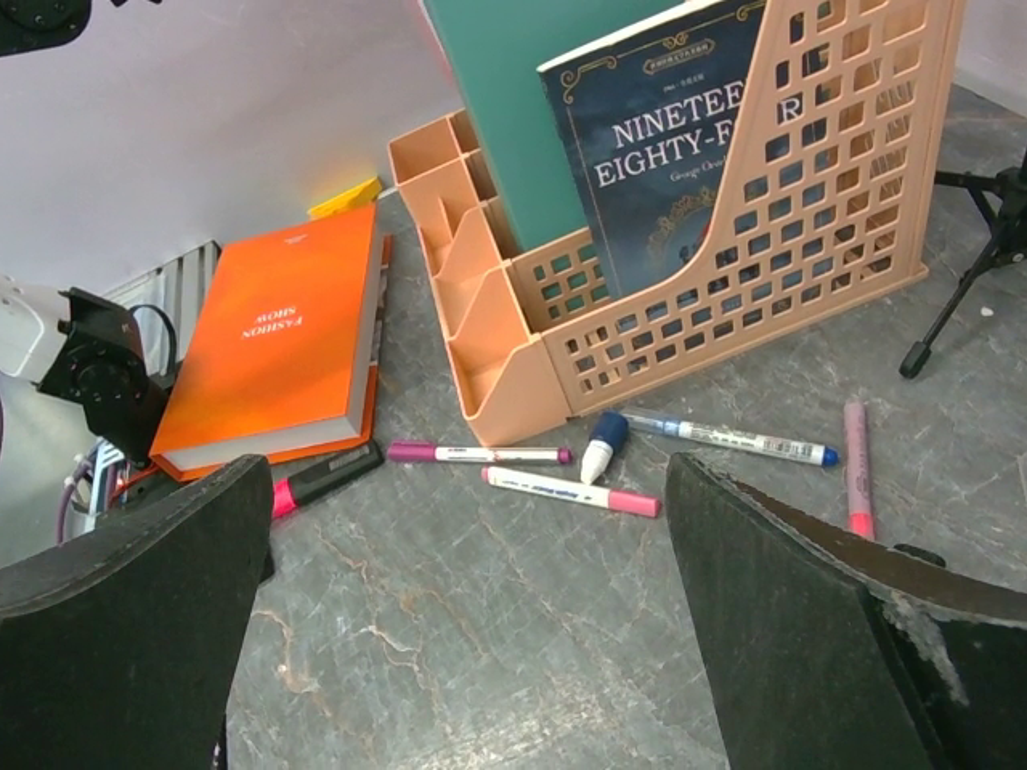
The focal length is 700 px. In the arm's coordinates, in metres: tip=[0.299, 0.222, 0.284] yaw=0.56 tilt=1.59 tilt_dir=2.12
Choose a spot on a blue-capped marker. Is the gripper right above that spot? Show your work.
Blue-capped marker: at (612, 425)
Spot straight below the gripper: (641, 759)
Offset right in the image ≈ 0.013 m (as if seen from straight overhead; perspective puts the point's pixel left of the landing spot)
Offset up in the image ≈ 0.197 m
Image right, in the arm's axes = (cos(yaw), sin(yaw)) = (cos(0.56), sin(0.56)) = (0.847, 0.531)
Image up, in the arm's axes = (-sin(yaw), cos(yaw)) = (-0.531, 0.847)
Move = offset right · image right + offset up · image up = 0.013 · (0.847, 0.531) + 0.197 · (-0.531, 0.847) = (-0.094, 0.174) m
Goal = tip + move = (0.299, 0.222) + (-0.094, 0.174) = (0.205, 0.396) m
Distance to move = √((-0.094)² + 0.174²) = 0.198 m
Lined up (within 0.02 m)? 0.198 ≥ 0.02, so no
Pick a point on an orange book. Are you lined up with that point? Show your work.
Orange book: at (271, 397)
Spot straight below the gripper: (641, 759)
Offset right in the image ≈ -0.244 m
Offset up in the image ≈ 0.269 m
Image right, in the arm's axes = (cos(yaw), sin(yaw)) = (cos(0.56), sin(0.56)) = (0.847, 0.531)
Image up, in the arm's axes = (-sin(yaw), cos(yaw)) = (-0.531, 0.847)
Move = offset right · image right + offset up · image up = -0.244 · (0.847, 0.531) + 0.269 · (-0.531, 0.847) = (-0.350, 0.098) m
Goal = tip + move = (0.299, 0.222) + (-0.350, 0.098) = (-0.051, 0.320) m
Distance to move = √((-0.350)² + 0.098²) = 0.363 m
Lined up (within 0.02 m)? 0.363 ≥ 0.02, so no
